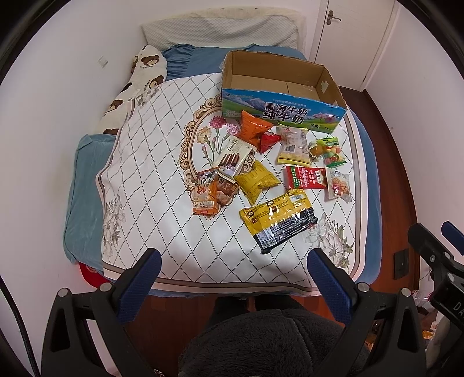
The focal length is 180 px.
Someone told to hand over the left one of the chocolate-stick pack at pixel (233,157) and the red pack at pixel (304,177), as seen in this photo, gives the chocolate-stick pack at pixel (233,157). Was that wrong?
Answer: no
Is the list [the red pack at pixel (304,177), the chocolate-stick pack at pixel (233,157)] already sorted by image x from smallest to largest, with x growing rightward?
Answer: no
